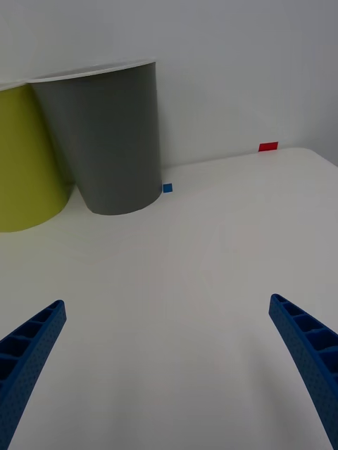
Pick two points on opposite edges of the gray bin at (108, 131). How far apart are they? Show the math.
Real size ≈ 16.7 cm
Opposite edges: (58, 146), (158, 134)
Apparent size = √((158 − 58)² + (146 − 134)²) = 101 px
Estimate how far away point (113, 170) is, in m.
0.448
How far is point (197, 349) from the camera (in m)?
0.266
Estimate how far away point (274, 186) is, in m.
0.505
